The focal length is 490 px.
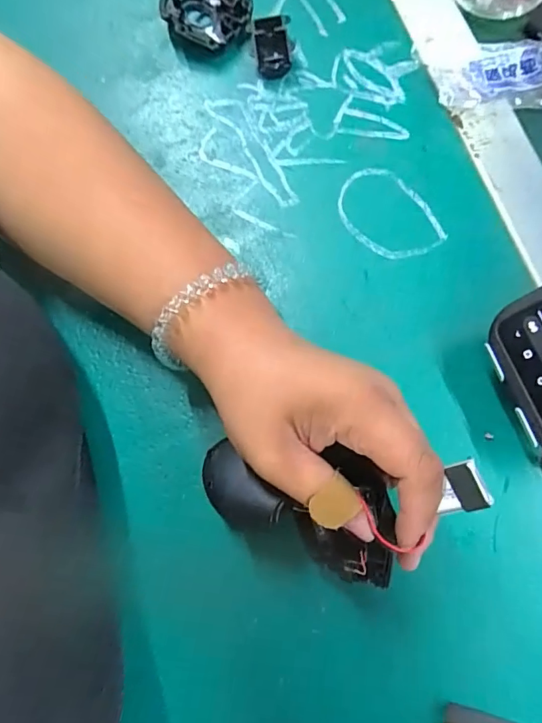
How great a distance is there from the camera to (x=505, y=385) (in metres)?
0.24

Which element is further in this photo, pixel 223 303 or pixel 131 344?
pixel 131 344

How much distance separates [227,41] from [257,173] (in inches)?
3.77

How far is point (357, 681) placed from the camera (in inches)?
9.11

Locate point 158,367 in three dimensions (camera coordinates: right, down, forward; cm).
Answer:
(-6.5, 0.4, 29.3)

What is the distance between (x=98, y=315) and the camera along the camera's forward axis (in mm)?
307

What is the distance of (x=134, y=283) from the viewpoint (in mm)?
244

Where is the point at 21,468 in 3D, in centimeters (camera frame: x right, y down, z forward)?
(-10.3, 4.5, 21.1)

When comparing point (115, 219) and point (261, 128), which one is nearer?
point (115, 219)

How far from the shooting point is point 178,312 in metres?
0.23

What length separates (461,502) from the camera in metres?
0.18

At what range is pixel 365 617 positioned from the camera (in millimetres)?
239

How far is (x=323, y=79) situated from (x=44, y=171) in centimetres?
18.8

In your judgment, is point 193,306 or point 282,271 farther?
point 282,271

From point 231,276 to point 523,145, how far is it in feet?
0.70

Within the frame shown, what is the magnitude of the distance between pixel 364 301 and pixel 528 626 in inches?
7.73

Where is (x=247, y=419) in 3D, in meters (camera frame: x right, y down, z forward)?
(-0.010, 0.025, 0.210)

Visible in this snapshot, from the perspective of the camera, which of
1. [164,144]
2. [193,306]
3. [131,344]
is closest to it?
[193,306]

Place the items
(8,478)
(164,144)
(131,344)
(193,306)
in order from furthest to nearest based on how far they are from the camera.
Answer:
(164,144), (131,344), (193,306), (8,478)

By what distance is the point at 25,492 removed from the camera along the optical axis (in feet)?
0.68

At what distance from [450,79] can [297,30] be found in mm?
107

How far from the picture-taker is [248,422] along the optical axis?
0.690ft

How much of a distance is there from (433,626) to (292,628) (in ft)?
0.24
